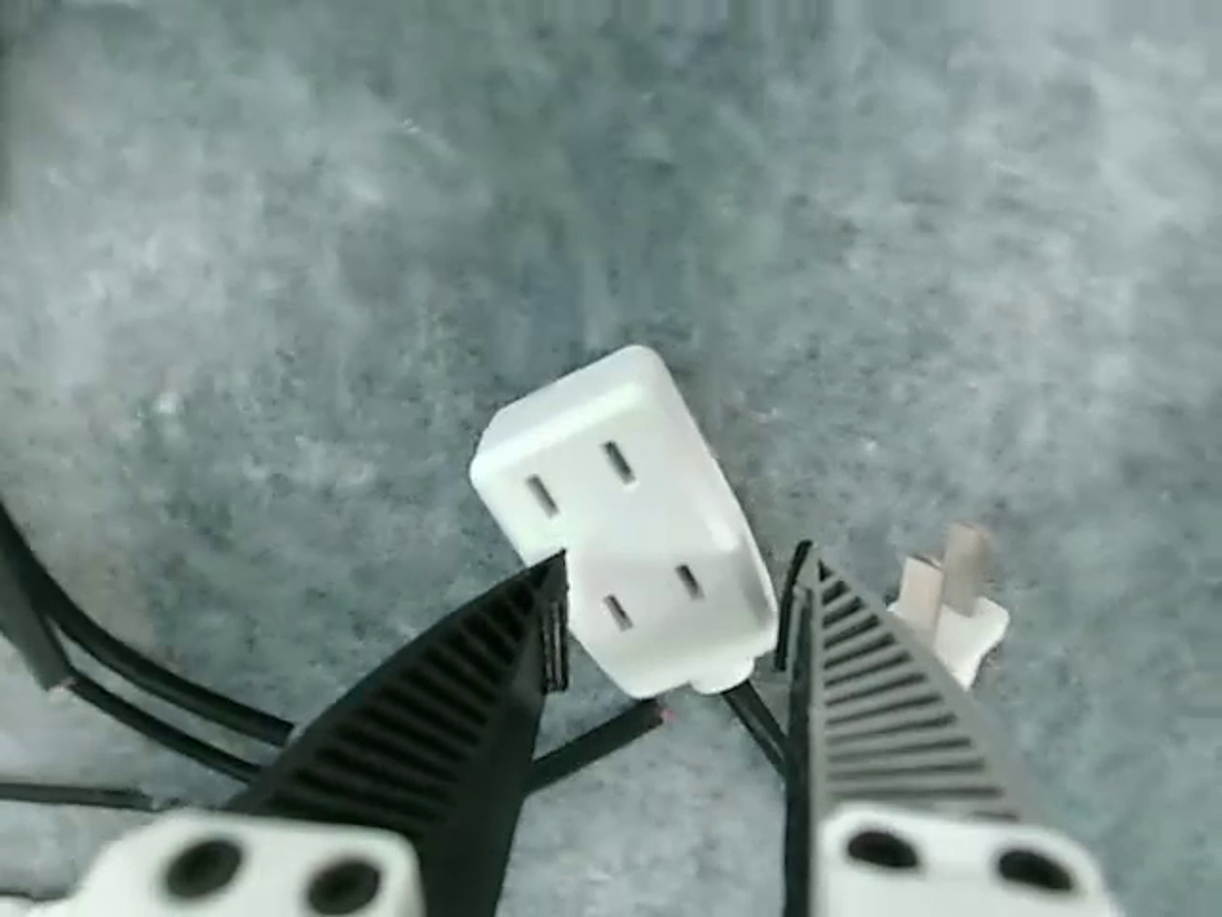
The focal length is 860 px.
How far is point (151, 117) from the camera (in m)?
0.125
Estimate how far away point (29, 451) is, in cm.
14.7
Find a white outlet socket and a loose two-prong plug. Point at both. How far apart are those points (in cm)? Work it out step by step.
White outlet socket: pixel (611, 505), depth: about 12.0 cm
Loose two-prong plug: pixel (949, 602), depth: about 14.2 cm
Gap across the image: about 5.8 cm
Depth gap = 14.2 - 12.0 = 2.2 cm
Straight-line distance = sqrt(gap across the image^2 + depth gap^2) = sqrt(5.8^2 + 2.2^2) = 6.2 cm
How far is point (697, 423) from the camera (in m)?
0.135
